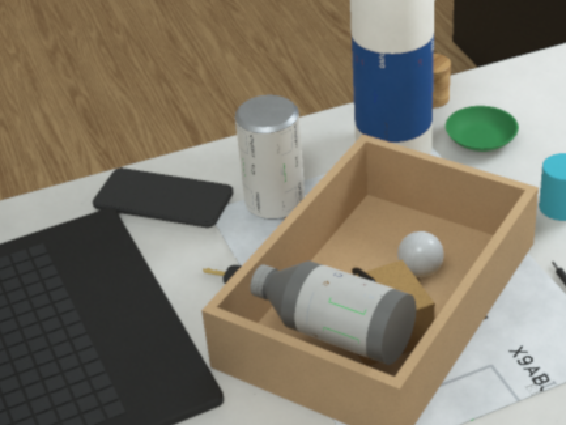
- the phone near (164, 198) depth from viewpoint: 129.1 cm.
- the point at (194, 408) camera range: 105.4 cm.
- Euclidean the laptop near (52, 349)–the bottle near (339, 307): 29.8 cm.
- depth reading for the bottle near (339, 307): 99.8 cm.
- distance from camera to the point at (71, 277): 119.9 cm.
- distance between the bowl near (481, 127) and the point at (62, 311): 53.1 cm.
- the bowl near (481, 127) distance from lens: 136.3 cm.
